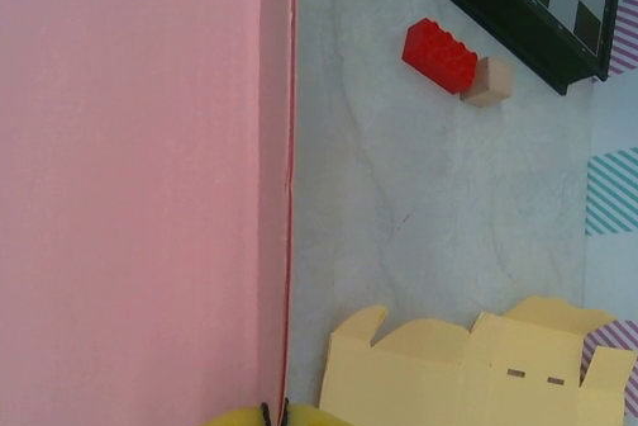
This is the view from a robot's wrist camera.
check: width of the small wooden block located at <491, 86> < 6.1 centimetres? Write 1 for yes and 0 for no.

1

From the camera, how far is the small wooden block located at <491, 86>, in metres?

about 0.416 metres

